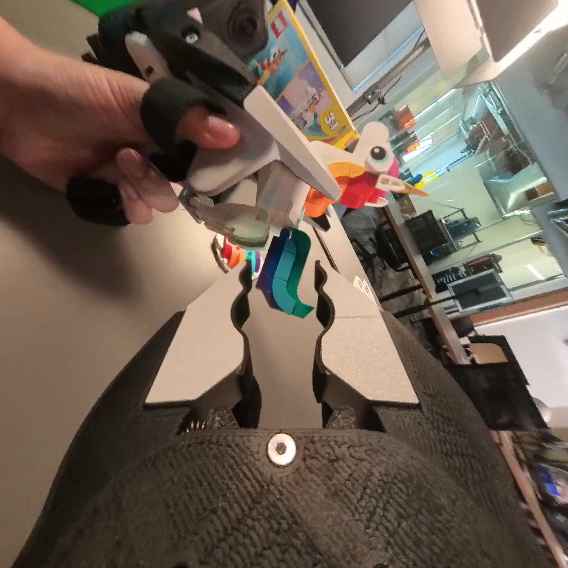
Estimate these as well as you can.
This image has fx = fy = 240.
Prompt: depth from camera for pixel [281, 70]
Measure in millimetres. Roughly is fine.
Response: 330

Prompt: In this picture, how far from the camera is pixel [325, 344]? Measure in millimetres. Roughly is fine.
Response: 80

Prompt: what is distance of the unicorn seen at [276, 190] to the camera
Measure in millimetres. Roughly is fine.
Response: 126

Prompt: Camera-wise, the yellow toy box seen at [301, 83] or pixel [152, 74], which is closer?
Response: pixel [152, 74]

Prompt: I'm wondering how far pixel [345, 202] is from the yellow toy box seen at [301, 83]. Measure in millimetres. Roughly is fine.
Response: 287

Prompt: For this image, determine the depth of pixel [345, 202]. Measure in millimetres. Roughly is fine.
Response: 146

Prompt: Roughly how far is pixel [211, 539] from the unicorn seen at [276, 190] in the actual scene? Measure in millimetres. Roughly is fine.
Response: 127

Prompt: From where the camera is, is pixel [211, 539] the more distant one compared to pixel [426, 223]?
Response: No.

